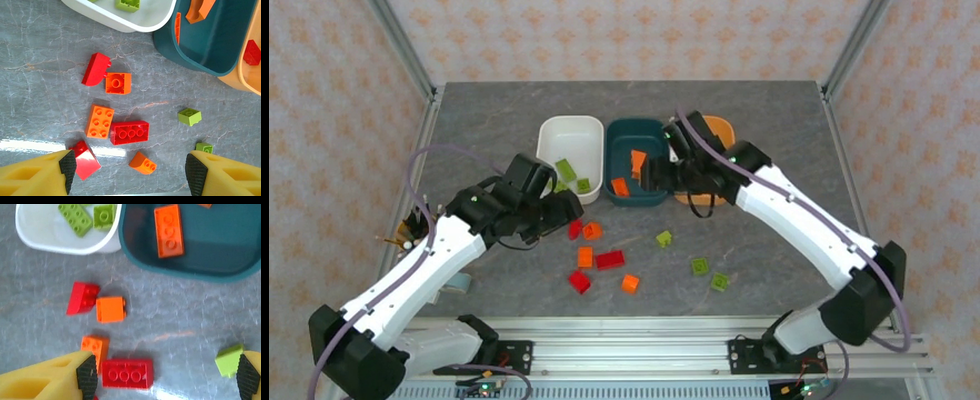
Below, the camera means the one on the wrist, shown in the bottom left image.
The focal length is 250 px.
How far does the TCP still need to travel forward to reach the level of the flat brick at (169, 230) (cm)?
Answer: 23.3cm
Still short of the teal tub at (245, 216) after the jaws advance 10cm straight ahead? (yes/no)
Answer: yes
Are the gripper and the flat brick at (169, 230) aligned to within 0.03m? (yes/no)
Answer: yes
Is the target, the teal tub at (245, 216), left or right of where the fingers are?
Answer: right
